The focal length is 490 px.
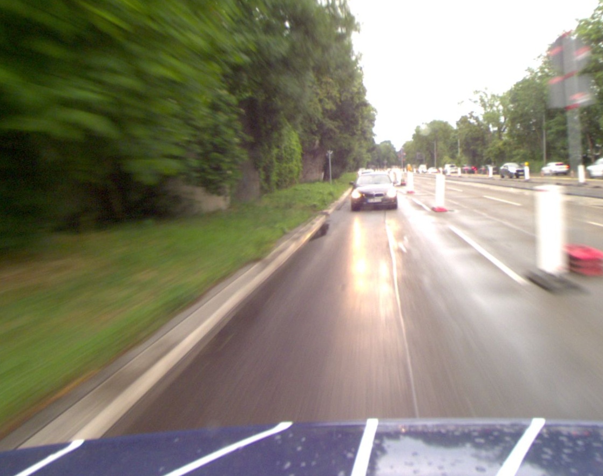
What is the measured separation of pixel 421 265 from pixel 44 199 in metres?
5.61

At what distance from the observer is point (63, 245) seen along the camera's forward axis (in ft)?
29.0

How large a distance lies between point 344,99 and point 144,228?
30.4 meters

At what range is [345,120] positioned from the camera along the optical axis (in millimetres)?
43213

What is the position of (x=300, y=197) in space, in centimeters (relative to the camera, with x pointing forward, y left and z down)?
(2075, -9, -173)

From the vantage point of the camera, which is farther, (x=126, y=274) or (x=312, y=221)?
(x=312, y=221)

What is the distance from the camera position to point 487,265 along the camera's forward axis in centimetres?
810

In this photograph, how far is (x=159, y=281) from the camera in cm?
677

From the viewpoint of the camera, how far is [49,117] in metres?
4.28

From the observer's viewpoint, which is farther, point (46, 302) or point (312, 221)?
point (312, 221)

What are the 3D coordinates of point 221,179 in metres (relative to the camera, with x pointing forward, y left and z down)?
(12.48, 1.88, -1.48)

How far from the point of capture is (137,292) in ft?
20.6

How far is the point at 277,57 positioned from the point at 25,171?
7.48 meters

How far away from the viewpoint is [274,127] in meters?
19.0

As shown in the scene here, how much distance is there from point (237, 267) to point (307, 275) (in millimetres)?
1102

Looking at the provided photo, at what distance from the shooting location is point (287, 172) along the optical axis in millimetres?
28981

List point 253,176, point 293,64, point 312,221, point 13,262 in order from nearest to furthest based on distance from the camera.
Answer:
point 13,262 → point 312,221 → point 293,64 → point 253,176

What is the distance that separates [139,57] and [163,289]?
2.82 metres

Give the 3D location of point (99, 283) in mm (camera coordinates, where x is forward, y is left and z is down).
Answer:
(6490, 2365, 498)

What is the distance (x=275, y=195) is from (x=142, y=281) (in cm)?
1552

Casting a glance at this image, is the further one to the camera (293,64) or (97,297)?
(293,64)

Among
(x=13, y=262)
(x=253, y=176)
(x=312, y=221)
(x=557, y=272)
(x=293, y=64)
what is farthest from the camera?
(x=253, y=176)

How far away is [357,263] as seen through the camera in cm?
885
